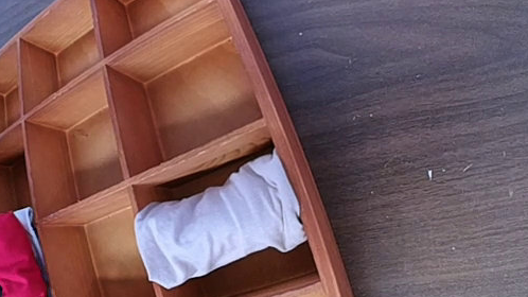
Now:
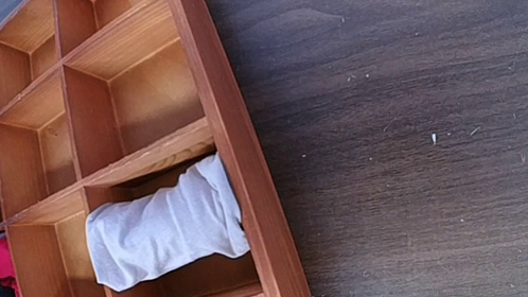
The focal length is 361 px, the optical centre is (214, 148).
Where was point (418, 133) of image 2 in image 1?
[416, 169]
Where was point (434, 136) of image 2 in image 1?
[430, 172]
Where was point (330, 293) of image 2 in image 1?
out of view
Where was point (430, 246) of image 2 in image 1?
[424, 271]
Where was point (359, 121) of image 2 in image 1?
[363, 157]
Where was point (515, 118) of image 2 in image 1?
[505, 155]
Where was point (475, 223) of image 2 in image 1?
[465, 250]
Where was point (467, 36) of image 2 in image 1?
[463, 79]
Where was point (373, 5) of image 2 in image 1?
[378, 48]
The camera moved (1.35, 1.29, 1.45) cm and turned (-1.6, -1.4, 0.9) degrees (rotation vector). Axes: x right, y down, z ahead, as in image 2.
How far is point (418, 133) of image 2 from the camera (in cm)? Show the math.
Match in image 1: (416, 169)
Lens distortion: too large to triangulate
Depth ~ 16.7 cm
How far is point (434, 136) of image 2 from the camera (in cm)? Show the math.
Match in image 1: (430, 172)
Lens distortion: too large to triangulate
Depth ~ 16.3 cm
